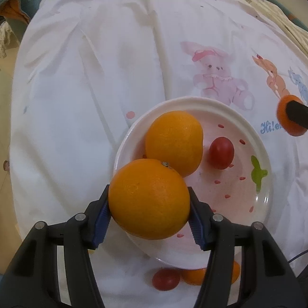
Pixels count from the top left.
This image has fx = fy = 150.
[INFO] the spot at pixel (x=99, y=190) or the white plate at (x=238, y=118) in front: The spot at pixel (x=99, y=190).
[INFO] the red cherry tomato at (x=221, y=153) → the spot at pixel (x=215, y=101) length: 3 inches.
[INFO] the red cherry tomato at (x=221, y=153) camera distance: 6 inches.
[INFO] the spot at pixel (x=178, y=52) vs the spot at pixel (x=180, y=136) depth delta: 3 inches.
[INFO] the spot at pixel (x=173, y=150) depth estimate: 5 inches.
